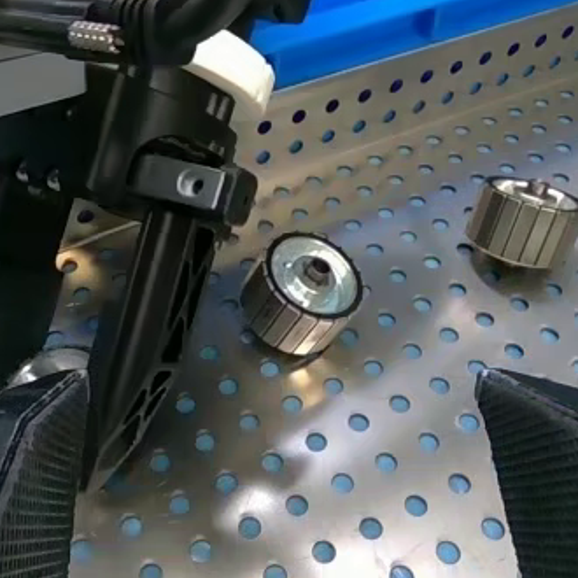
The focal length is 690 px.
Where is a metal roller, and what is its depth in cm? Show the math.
Pixel: (528, 221)
Opposite edges: (479, 200), (571, 246)
Size in the image = √((571 - 479)² + (246 - 200)²) = 103 px
True size ≈ 3.3 cm
Distance = focal length · true size / size in the image = 690 · 3.3 / 103 = 22.1 cm
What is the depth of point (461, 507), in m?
0.190
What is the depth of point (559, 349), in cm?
22.1
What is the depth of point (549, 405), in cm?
8.4
